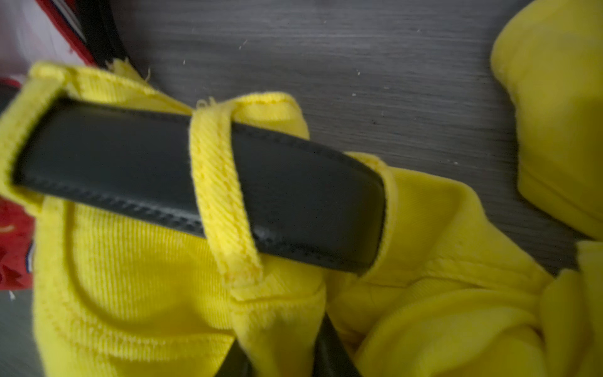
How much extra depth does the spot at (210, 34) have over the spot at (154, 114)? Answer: 115 millimetres.
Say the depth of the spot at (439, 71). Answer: 130 millimetres.
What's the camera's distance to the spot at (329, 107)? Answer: 148 millimetres.
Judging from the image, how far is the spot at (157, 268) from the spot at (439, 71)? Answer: 175 millimetres.
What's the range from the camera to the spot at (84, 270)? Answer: 65 millimetres.
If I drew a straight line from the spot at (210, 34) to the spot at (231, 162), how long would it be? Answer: 174 millimetres.
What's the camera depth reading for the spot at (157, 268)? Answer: 72 millimetres.
